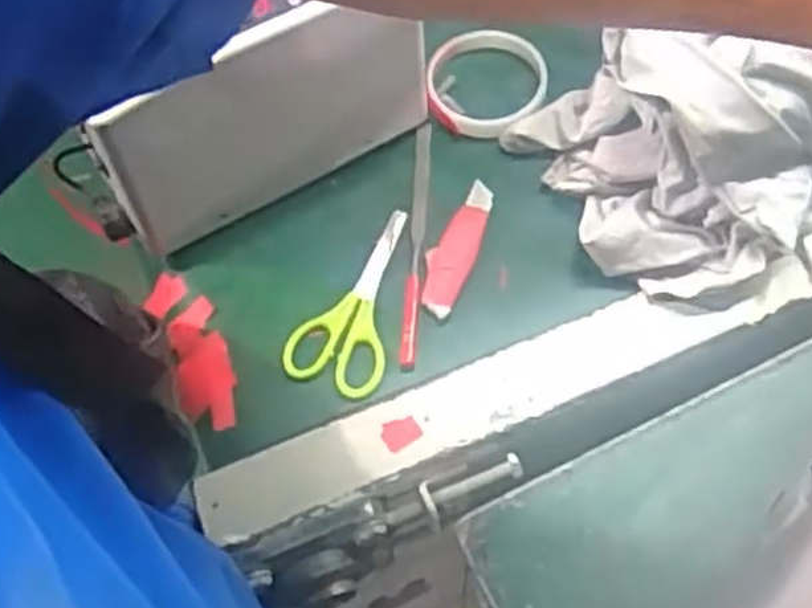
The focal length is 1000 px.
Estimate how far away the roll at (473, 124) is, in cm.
69.9
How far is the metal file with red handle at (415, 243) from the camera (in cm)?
64.5
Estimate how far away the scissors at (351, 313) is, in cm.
62.4
